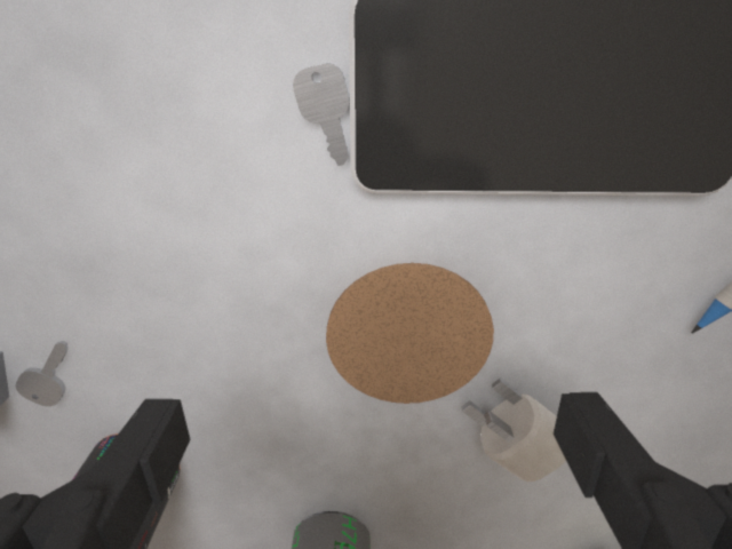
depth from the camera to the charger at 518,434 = 22.7 centimeters
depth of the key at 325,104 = 17.7 centimeters
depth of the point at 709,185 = 18.5 centimeters
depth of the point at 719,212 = 19.8 centimeters
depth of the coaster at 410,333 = 22.7 centimeters
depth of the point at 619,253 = 20.9 centimeters
